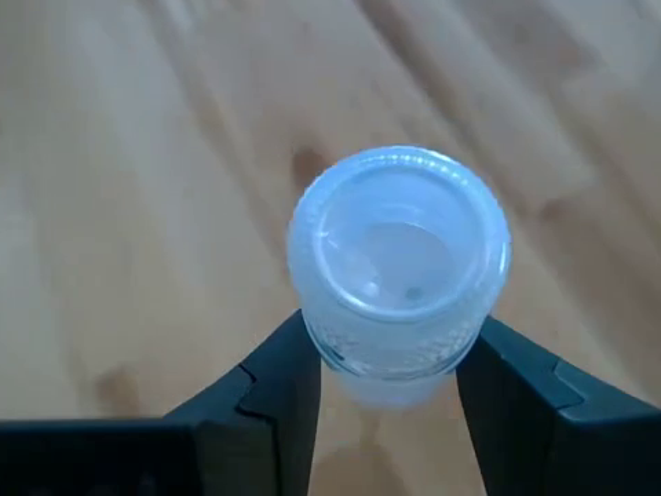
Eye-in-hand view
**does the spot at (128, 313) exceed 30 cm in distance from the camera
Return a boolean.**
False

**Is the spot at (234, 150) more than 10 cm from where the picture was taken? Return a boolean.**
True

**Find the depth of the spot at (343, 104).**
21 cm

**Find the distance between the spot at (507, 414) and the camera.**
7 cm

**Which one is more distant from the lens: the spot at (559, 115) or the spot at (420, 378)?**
The spot at (559, 115)

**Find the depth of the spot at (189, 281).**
18 cm

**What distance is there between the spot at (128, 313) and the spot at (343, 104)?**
13 cm

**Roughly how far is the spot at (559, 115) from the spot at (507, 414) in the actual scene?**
18 cm

